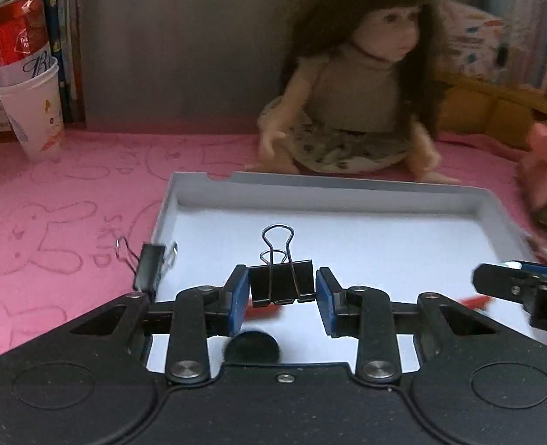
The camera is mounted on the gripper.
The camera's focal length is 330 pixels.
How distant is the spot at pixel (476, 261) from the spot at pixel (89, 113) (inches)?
about 17 in

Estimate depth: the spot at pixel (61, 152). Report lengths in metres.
about 0.30 m

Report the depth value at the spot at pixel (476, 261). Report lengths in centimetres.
about 26 cm

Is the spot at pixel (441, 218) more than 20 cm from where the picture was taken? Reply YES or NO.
YES

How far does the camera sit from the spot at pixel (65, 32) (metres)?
about 0.26 m

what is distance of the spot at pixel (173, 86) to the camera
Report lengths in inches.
about 13 in

